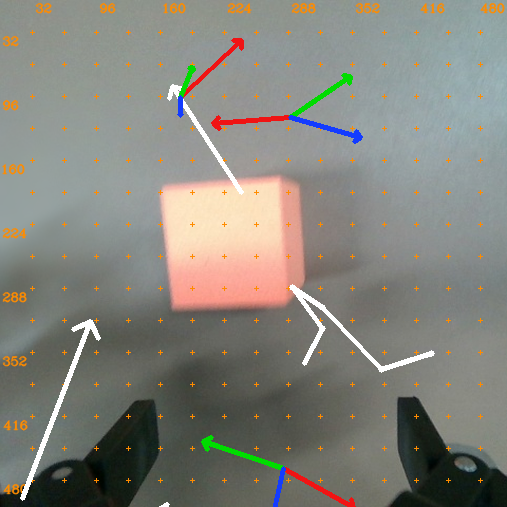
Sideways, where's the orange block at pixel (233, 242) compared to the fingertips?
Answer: left: 2 cm
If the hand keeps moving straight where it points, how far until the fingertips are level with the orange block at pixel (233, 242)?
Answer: roughly 4 cm
